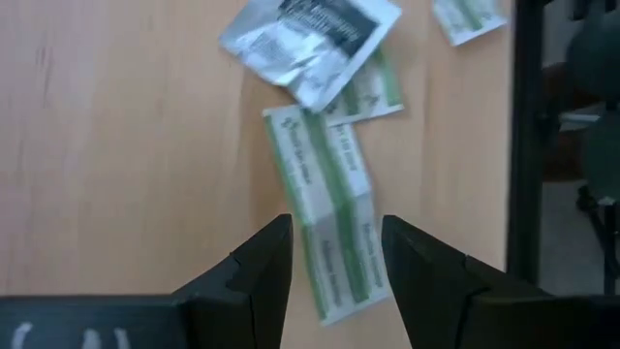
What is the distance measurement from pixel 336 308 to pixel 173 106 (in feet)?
0.328

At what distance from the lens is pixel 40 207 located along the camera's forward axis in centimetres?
9.9

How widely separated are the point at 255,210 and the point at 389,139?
66 mm

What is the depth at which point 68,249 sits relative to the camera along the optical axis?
101 millimetres

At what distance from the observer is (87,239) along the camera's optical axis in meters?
0.103

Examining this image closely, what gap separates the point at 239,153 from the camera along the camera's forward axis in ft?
0.389

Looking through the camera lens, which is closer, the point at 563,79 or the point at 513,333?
the point at 513,333

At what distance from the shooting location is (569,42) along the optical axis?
0.495ft

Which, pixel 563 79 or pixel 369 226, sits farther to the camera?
pixel 563 79

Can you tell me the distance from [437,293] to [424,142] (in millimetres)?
88

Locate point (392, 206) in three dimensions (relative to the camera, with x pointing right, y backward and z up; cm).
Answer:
(3.5, -13.7, -1.3)

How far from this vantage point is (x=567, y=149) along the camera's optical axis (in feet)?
0.538

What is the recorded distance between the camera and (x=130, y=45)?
0.357 feet

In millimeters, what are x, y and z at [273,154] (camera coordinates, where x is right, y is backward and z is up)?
(-15, -122, 9)

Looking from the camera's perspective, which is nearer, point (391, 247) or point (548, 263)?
point (391, 247)

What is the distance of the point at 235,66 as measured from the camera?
0.390ft

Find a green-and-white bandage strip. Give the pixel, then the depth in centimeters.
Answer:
[328, 209], 12.7 centimeters

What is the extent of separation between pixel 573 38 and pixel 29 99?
0.226 m
